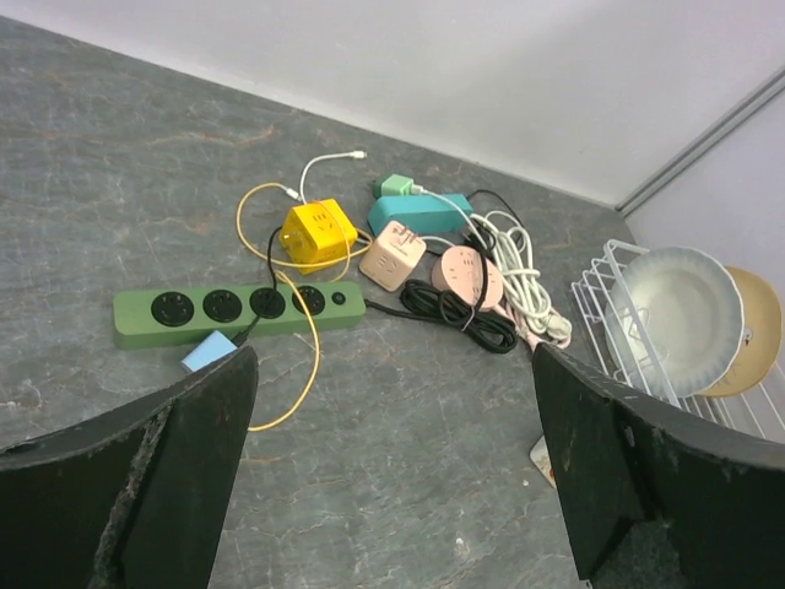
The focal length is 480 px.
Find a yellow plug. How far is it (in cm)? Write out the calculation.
Location: (312, 236)
Edges: (280, 240), (352, 226)
Span in pixels = √((352 - 280)² + (240 - 226)²) = 73 px
Physical span ≈ 8.7 cm
Distance = focal length × physical span / span in pixels = 480 × 8.7 / 73 = 57.2 cm
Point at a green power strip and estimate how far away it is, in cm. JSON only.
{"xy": [184, 312], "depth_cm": 44.8}
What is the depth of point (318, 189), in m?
0.655
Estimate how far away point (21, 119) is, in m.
0.510
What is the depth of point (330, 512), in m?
0.442
